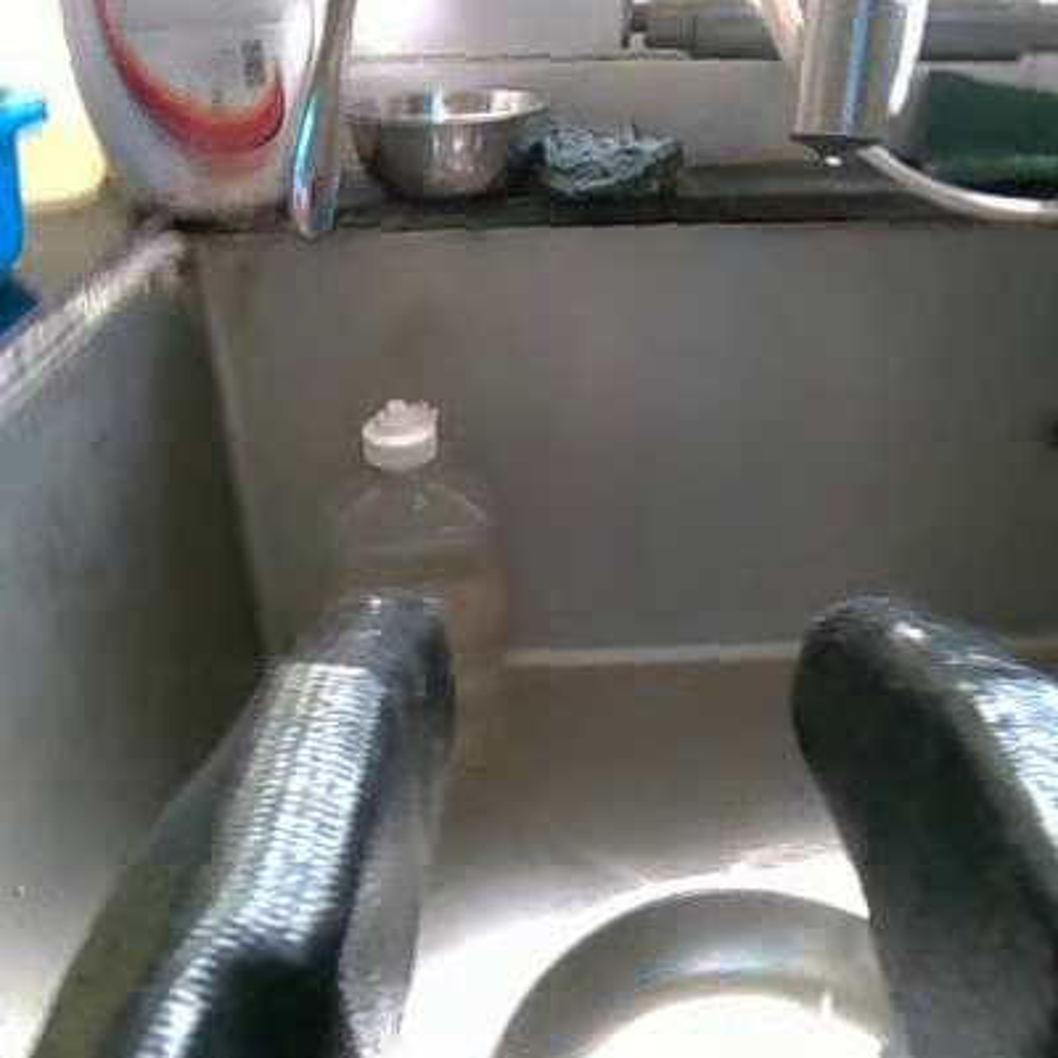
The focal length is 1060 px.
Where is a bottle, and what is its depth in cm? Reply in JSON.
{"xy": [189, 27], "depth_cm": 38.8}
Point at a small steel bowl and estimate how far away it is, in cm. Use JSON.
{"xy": [440, 144], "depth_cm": 41.5}
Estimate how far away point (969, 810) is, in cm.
6.7
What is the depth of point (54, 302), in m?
0.327
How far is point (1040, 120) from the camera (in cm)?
45.8
